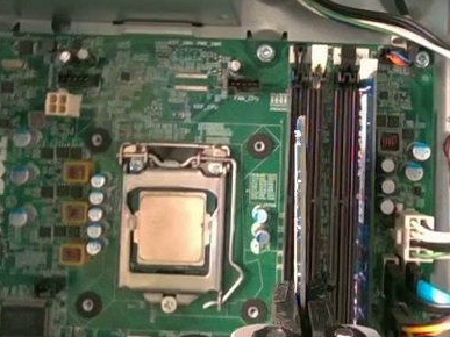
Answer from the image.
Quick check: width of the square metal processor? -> 33 mm
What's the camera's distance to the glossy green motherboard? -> 211 mm
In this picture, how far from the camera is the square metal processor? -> 206 mm
